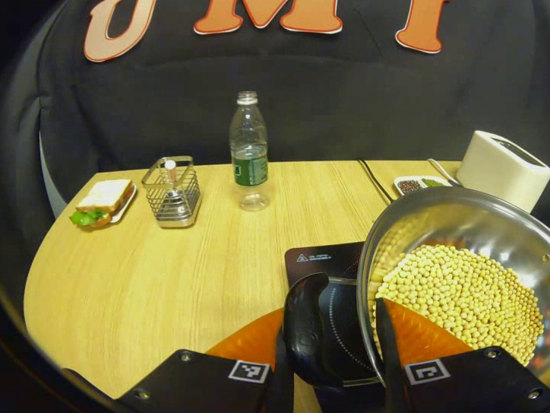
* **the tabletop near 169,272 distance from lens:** 33.9 cm.
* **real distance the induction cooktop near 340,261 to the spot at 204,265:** 20.4 cm.
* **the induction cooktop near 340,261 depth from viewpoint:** 27.8 cm.
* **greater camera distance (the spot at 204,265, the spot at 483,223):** The spot at 204,265.
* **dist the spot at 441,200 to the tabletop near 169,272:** 37.9 cm.
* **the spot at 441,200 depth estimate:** 19.9 cm.
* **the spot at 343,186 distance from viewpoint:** 51.5 cm.
